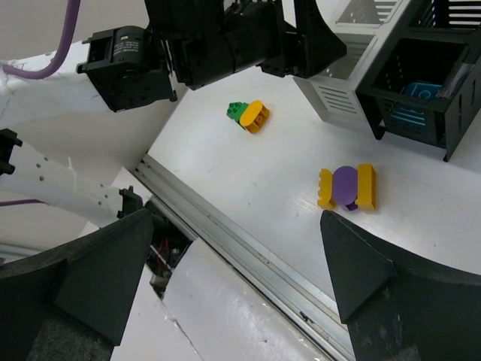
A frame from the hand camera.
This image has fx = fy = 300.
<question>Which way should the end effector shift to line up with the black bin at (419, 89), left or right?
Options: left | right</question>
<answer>right</answer>
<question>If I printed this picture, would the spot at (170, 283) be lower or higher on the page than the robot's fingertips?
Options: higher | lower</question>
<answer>lower</answer>
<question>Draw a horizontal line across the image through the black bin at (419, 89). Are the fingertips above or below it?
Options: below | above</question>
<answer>below</answer>
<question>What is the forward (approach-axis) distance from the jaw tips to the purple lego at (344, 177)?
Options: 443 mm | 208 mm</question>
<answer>208 mm</answer>
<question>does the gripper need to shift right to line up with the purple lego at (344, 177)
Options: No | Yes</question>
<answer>Yes</answer>
